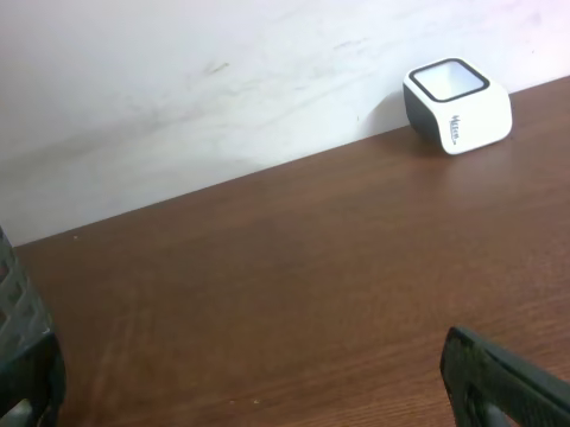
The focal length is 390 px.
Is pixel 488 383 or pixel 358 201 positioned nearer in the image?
pixel 488 383

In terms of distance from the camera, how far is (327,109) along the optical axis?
0.600 meters

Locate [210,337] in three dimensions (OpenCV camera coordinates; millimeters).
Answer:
(-68, 113, 347)

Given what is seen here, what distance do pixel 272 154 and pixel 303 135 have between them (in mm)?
58

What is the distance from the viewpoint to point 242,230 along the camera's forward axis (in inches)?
19.36

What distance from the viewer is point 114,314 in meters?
0.414

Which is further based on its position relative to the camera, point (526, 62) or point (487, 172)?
point (526, 62)

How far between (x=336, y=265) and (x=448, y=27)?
0.399 metres

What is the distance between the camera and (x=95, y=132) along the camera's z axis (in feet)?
1.900

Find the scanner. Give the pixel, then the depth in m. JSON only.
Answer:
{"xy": [456, 104], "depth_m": 0.481}

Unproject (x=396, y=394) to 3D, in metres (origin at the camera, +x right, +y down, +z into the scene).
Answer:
(0.073, 0.121, 0.261)

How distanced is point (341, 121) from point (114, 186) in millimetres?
386

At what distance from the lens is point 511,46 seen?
58.1 cm

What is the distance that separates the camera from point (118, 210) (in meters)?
0.649

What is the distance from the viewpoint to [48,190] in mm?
618

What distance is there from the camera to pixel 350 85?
58.5 centimetres

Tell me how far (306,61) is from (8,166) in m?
0.503

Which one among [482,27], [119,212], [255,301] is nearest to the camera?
[255,301]
